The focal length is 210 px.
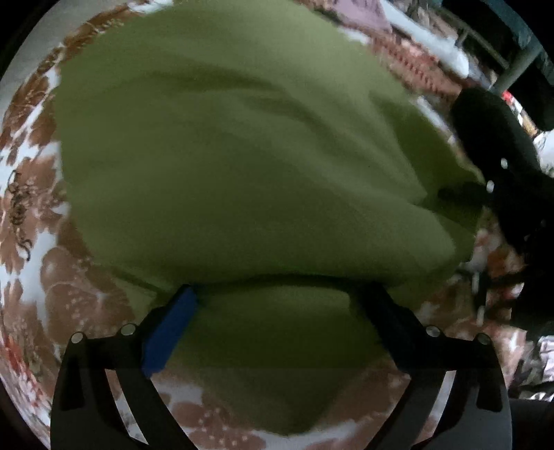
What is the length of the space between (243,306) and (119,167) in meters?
0.12

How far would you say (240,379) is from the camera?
0.390 ft

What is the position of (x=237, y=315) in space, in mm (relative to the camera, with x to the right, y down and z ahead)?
(-26, 51, 118)

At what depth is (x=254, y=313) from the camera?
11.7 centimetres

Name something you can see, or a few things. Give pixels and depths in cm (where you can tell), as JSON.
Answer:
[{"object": "large olive-green garment", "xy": [242, 166], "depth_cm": 11.2}, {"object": "floral bedspread", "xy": [31, 215]}]

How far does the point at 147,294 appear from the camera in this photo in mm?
119

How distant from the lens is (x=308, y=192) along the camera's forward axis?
4.37 inches

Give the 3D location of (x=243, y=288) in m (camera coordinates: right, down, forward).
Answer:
(-0.022, 0.035, 0.120)

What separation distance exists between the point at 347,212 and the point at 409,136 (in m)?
0.10

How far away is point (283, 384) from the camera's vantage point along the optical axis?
0.395ft

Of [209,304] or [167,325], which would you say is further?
[209,304]

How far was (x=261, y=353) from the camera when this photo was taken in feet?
0.38

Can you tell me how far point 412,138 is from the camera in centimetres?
13.7

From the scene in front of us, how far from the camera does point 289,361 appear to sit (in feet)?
0.38

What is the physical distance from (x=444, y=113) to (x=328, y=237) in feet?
1.33

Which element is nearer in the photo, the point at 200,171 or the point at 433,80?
the point at 200,171

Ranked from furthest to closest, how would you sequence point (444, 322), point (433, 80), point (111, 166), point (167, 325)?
point (433, 80) > point (444, 322) > point (111, 166) > point (167, 325)
